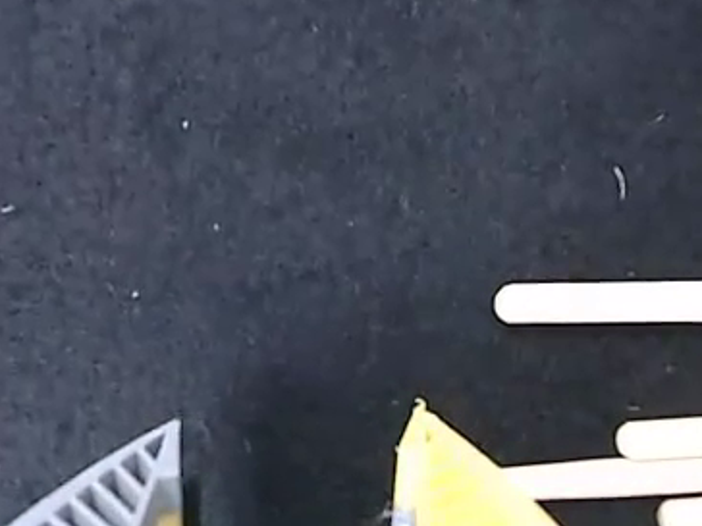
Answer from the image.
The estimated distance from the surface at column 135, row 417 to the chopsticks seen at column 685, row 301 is 0.081 m.
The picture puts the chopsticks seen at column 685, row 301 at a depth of 0.129 m.
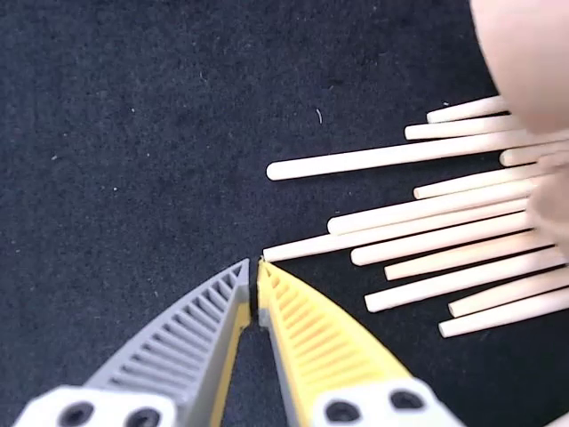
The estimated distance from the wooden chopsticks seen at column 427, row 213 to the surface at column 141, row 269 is 0.094 m.
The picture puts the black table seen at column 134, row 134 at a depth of 0.139 m.
